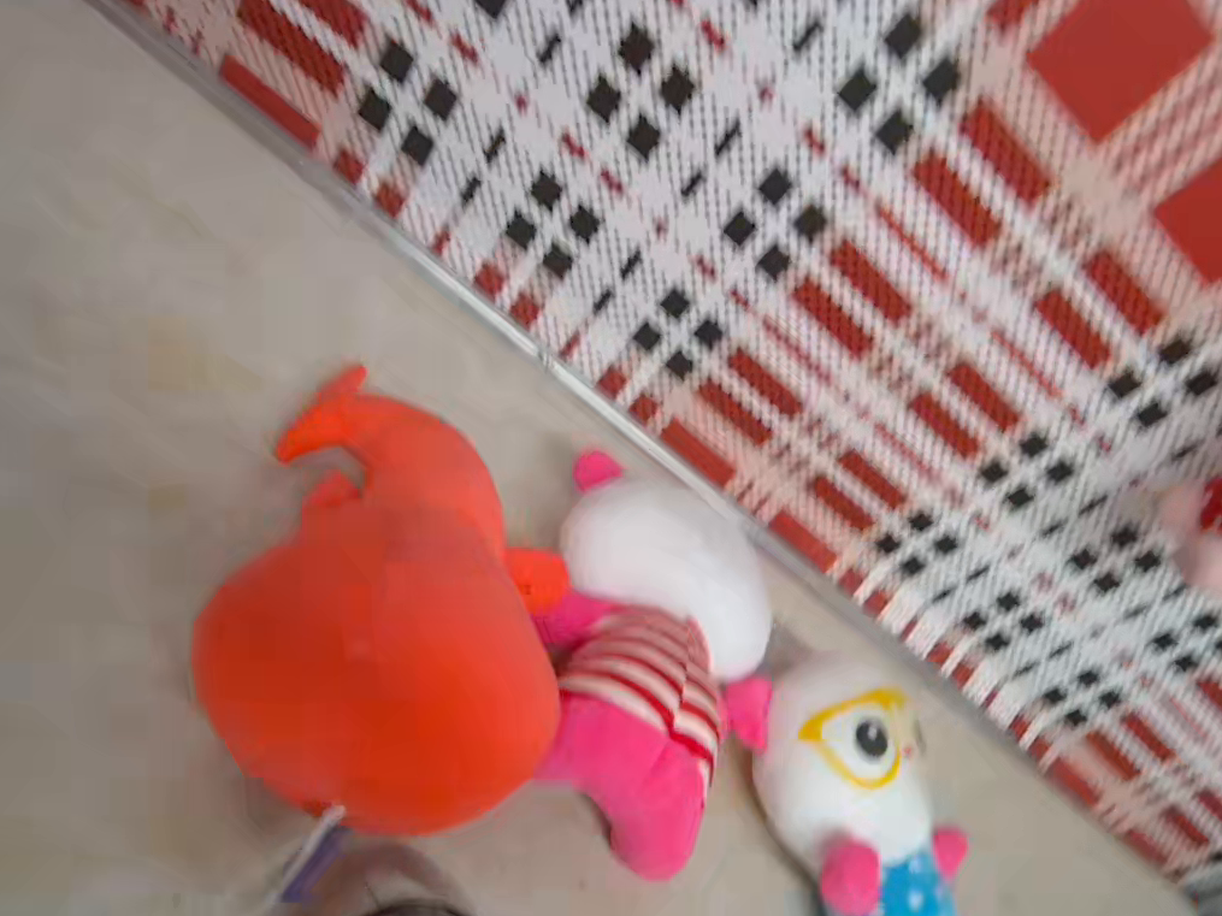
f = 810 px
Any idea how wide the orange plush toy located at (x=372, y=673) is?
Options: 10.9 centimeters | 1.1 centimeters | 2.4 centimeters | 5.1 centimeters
10.9 centimeters
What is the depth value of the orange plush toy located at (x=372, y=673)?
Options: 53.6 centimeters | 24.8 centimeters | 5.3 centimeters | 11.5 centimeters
24.8 centimeters
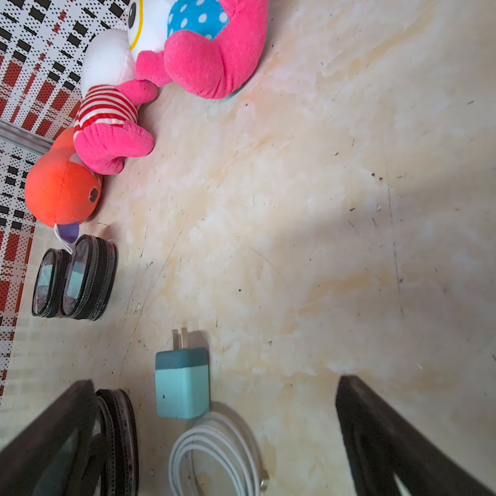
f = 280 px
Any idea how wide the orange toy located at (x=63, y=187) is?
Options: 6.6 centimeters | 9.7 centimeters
9.7 centimeters
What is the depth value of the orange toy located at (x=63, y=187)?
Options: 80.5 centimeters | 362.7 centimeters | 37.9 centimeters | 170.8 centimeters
37.9 centimeters
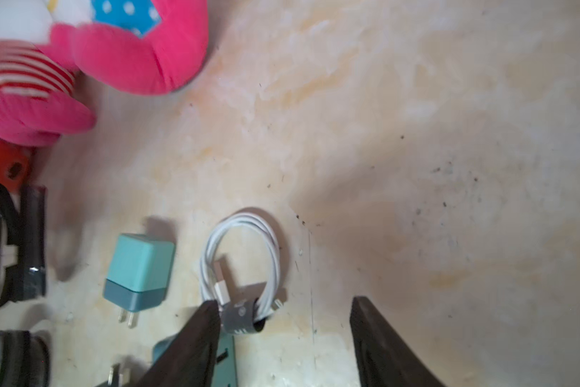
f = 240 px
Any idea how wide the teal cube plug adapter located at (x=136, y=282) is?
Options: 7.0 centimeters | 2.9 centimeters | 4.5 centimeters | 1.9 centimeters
4.5 centimeters
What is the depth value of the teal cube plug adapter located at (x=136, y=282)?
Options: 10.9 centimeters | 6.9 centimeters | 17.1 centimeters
17.1 centimeters
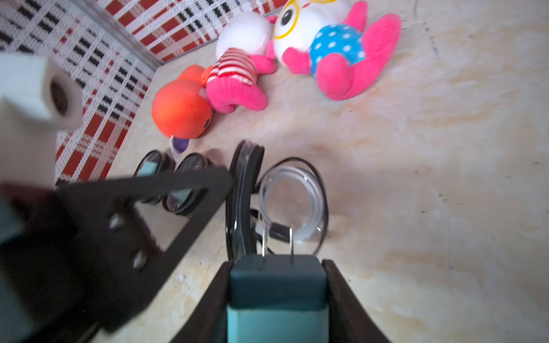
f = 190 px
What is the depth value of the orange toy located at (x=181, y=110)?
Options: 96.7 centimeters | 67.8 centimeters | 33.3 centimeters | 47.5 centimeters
33.3 centimeters
